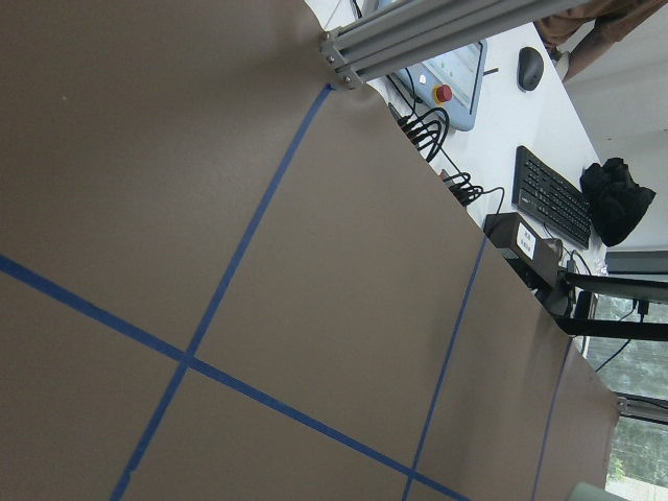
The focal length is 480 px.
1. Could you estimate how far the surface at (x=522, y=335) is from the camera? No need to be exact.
91 cm
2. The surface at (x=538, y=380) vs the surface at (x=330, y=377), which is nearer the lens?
the surface at (x=330, y=377)
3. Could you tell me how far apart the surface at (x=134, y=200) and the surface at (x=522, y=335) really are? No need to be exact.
75 cm
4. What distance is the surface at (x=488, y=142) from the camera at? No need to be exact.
104 cm
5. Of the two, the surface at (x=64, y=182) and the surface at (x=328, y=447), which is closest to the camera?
the surface at (x=64, y=182)
